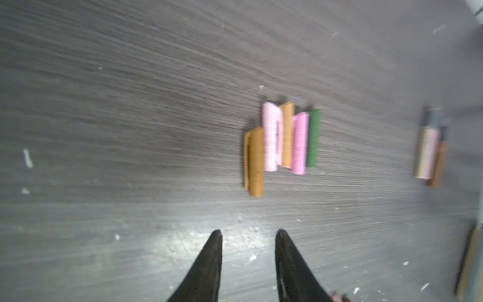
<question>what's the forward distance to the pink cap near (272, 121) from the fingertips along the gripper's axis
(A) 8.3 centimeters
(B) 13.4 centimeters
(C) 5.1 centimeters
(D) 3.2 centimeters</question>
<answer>(A)</answer>
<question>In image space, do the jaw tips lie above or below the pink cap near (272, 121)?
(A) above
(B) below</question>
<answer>(B)</answer>
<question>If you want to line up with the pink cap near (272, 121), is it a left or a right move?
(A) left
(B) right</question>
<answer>(B)</answer>
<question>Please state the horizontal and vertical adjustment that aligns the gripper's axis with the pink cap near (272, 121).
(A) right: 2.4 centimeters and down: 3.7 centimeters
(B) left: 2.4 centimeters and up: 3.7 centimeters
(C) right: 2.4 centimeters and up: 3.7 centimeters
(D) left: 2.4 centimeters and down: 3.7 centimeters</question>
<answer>(C)</answer>
